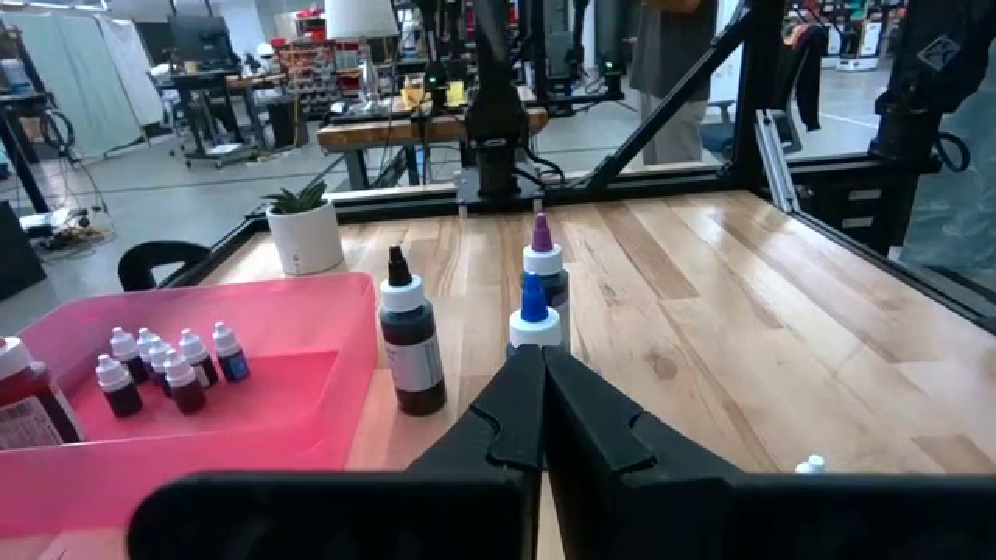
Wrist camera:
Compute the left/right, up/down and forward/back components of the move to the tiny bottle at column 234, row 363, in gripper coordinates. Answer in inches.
Left: 9.0 in, down: 5.7 in and forward: 10.4 in

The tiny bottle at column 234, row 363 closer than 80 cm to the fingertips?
Yes

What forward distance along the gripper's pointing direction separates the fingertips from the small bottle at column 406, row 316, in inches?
8.1 in

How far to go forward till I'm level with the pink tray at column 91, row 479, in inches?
4.7 in

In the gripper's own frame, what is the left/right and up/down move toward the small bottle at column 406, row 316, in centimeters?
Left: 7.3 cm and down: 7.7 cm

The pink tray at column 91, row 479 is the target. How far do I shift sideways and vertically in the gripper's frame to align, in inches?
Left: 9.2 in and down: 5.4 in

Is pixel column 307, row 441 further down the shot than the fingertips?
Yes

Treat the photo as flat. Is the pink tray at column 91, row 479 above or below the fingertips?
Below

